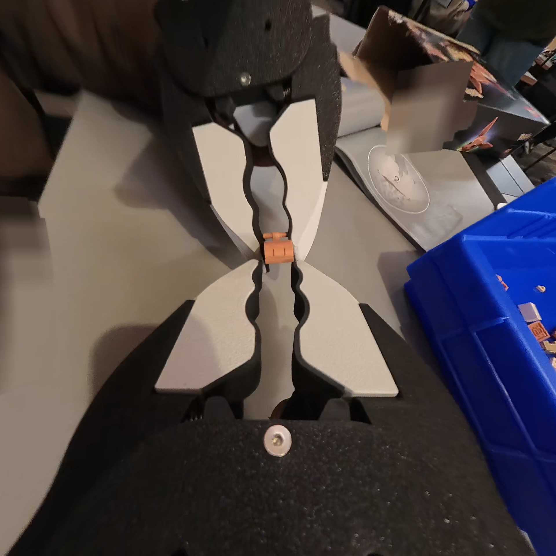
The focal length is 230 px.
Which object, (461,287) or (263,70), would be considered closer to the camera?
(263,70)

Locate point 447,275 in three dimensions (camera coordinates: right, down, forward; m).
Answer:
(0.129, -0.002, 0.178)

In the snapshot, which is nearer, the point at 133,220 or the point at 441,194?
the point at 133,220

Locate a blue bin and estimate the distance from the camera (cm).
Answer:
[481,315], 15.9 cm

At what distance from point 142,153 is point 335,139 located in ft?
0.586

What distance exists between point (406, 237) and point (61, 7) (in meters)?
0.360

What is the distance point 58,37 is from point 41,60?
2.9 cm

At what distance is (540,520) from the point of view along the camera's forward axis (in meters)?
0.135

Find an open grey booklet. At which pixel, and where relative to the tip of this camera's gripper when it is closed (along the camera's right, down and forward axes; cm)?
[436,192], offset (23.0, -11.6, 19.4)

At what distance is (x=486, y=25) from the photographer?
3.335ft

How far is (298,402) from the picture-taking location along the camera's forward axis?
0.516 ft

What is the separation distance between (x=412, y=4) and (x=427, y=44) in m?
1.979

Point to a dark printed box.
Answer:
(496, 99)

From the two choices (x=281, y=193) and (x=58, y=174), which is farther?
(x=281, y=193)

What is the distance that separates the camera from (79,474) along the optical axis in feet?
0.155

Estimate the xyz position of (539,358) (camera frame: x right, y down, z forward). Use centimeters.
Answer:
(15.5, 4.7, 13.8)

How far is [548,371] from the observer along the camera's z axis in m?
0.135

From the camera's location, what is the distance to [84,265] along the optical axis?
15.6cm

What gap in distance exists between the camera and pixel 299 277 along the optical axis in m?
0.114

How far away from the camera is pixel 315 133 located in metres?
0.125
